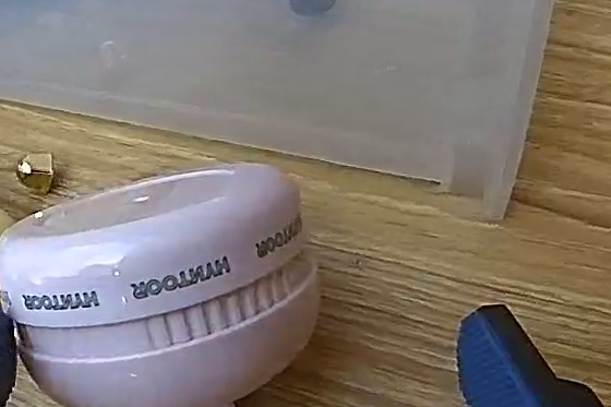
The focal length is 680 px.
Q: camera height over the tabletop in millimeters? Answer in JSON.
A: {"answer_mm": 146}
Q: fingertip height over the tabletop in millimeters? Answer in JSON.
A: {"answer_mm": 24}
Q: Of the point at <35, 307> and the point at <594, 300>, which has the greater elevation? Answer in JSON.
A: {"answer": "point at <35, 307>"}
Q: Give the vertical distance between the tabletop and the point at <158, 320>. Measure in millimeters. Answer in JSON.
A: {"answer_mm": 51}
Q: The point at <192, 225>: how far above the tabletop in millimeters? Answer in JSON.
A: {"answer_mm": 58}
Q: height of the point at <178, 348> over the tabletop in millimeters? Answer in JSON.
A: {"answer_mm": 48}
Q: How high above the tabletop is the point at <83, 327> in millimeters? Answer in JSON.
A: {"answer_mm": 52}
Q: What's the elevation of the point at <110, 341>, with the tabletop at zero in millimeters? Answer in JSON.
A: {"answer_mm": 50}
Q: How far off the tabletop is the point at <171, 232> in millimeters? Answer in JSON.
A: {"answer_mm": 59}
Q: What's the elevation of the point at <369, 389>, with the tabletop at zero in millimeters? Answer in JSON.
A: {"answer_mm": 0}
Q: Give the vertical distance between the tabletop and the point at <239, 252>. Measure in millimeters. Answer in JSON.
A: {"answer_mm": 52}
